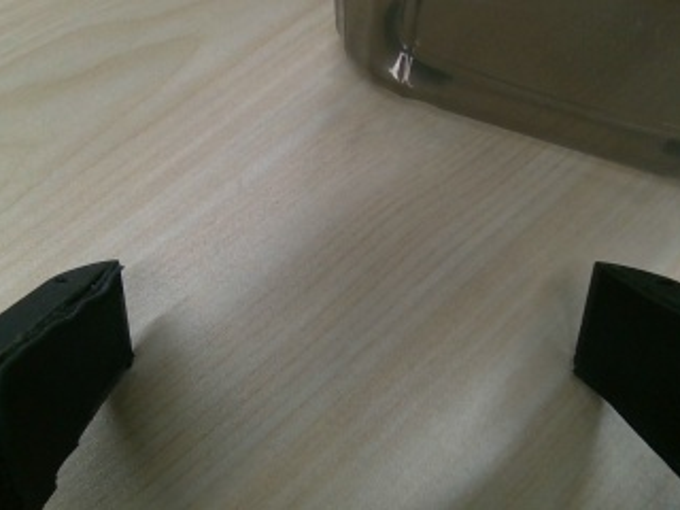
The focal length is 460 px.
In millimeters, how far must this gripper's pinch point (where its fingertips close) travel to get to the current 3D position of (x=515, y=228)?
43

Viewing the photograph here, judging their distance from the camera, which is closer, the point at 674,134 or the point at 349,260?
the point at 349,260

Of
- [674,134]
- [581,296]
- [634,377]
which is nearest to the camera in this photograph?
[634,377]

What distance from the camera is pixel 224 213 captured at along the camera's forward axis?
0.114 metres

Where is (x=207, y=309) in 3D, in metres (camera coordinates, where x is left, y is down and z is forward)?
(0.031, 0.012, 0.104)

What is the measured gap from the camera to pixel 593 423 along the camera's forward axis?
99 mm

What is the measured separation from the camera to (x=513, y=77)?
0.138 metres

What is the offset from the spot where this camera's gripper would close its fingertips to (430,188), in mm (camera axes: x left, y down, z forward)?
(-21, -25, 7)

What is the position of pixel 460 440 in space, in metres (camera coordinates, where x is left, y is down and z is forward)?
(-0.024, 0.038, 0.096)

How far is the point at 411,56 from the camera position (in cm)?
13.9

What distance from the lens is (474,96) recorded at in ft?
0.439

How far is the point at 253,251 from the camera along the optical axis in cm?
11.1

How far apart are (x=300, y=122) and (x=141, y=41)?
2.29 inches

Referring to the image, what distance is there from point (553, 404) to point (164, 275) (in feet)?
0.298

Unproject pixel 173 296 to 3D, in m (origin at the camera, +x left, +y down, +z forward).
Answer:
(0.039, 0.010, 0.105)

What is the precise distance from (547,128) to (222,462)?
0.387 feet

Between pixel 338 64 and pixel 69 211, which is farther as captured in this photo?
pixel 338 64

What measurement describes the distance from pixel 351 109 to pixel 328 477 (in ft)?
0.307

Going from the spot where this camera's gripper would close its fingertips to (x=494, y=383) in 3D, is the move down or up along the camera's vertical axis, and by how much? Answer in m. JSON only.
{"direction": "down", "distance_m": 0.020}

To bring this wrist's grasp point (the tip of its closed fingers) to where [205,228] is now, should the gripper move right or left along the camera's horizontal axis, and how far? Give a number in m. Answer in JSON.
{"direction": "left", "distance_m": 0.036}

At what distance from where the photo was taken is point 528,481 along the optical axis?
9.3cm

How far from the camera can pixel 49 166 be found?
11.7 centimetres

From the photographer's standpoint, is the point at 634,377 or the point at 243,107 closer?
the point at 634,377

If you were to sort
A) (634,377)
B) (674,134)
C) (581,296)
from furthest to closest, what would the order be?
(674,134) → (581,296) → (634,377)

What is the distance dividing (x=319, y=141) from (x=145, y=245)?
5.3 centimetres

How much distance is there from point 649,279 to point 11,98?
0.161 meters

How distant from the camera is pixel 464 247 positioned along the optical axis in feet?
0.374
